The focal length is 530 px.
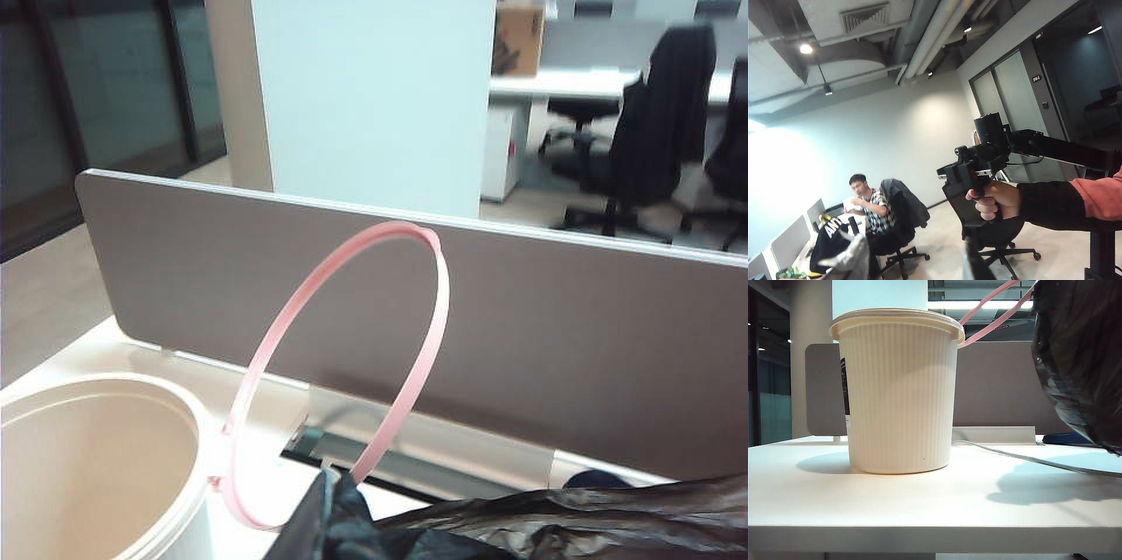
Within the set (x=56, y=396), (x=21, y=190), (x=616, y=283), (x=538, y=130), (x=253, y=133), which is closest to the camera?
(x=56, y=396)

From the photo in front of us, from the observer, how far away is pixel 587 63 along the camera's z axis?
3.720m

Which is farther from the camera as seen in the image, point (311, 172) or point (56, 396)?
point (311, 172)

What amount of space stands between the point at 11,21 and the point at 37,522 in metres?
3.163

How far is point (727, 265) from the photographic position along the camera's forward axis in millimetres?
552

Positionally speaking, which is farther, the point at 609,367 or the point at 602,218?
the point at 602,218

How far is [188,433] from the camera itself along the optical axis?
0.501 m

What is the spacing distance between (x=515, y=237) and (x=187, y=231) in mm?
492

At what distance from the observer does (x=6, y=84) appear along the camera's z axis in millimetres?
2776

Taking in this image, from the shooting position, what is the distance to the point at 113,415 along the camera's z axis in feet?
1.771

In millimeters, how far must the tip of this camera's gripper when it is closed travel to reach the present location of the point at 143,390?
498

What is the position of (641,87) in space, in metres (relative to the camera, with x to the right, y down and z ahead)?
(1.203, -0.881, 2.470)

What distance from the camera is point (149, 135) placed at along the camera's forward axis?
3721 mm

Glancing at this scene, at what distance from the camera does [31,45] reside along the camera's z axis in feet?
9.439

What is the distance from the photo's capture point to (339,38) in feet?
6.537

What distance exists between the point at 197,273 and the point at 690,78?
2.545m

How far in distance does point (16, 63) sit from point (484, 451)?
3.238 metres

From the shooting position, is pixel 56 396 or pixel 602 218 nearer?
pixel 56 396

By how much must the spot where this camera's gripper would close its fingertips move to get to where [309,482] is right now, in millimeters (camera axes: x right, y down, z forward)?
(-90, 246, 644)

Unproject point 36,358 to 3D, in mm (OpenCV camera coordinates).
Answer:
(-1351, 317, 2096)

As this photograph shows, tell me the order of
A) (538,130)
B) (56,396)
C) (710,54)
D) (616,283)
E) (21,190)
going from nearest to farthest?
(56,396) → (616,283) → (710,54) → (21,190) → (538,130)

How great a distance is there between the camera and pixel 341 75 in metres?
2.052

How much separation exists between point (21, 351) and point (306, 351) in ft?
6.089

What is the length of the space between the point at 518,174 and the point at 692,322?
349.1 centimetres

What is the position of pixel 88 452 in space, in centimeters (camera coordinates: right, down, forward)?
(-29.6, 17.7, 54.3)

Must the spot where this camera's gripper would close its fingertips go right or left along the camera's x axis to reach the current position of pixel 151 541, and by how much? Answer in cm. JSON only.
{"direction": "left", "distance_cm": 15.2}

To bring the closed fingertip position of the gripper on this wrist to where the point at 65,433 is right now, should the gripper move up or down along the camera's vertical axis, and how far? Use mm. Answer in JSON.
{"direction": "down", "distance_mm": 117}
